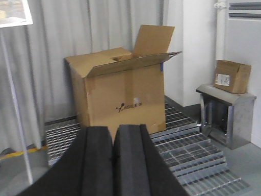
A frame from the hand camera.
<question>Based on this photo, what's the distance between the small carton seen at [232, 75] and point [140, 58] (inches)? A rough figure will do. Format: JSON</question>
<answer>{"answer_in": 32}</answer>
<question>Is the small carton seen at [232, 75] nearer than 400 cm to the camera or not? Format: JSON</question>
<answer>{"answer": true}</answer>
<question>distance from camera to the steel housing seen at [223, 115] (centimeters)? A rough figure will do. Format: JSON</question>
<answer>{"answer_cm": 182}</answer>
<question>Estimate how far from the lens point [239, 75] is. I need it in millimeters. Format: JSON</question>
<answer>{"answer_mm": 1732}</answer>
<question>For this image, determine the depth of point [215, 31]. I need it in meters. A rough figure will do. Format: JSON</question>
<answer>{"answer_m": 2.06}</answer>
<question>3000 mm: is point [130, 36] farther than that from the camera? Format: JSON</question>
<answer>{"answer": false}</answer>
